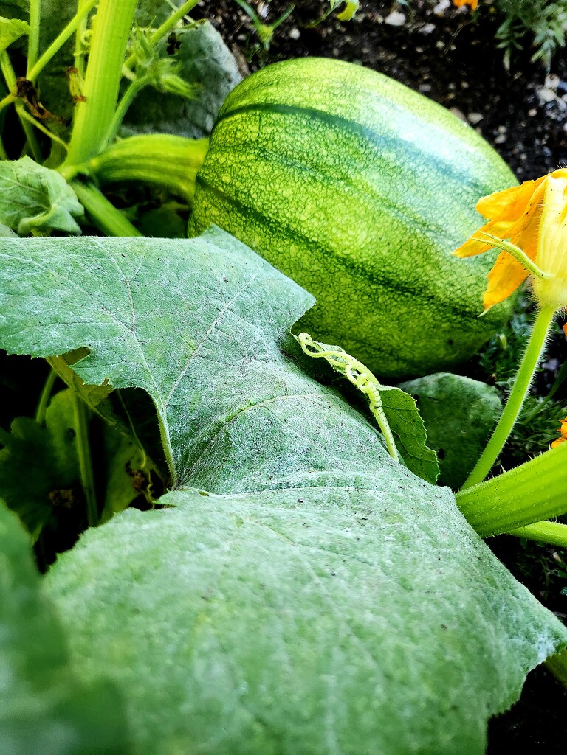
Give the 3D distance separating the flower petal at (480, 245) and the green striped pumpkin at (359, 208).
11.5 cm.
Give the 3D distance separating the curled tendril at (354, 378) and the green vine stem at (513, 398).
10.1 cm.
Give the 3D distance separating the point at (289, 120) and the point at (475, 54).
31.9 cm.
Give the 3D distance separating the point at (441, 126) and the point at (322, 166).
11.1 cm.
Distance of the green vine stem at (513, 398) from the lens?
59.1 cm.
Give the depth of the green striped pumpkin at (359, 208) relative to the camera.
70.3 cm.
